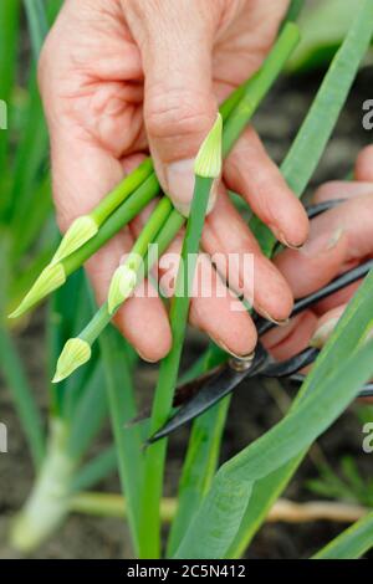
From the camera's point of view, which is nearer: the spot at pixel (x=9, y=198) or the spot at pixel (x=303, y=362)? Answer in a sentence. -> The closer one is the spot at pixel (x=303, y=362).
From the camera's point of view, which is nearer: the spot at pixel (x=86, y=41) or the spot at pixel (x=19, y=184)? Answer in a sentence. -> The closer one is the spot at pixel (x=86, y=41).
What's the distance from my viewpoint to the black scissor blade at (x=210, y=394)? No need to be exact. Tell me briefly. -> 19 in from the camera.
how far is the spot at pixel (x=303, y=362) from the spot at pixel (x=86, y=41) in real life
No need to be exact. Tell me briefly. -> approx 5 in
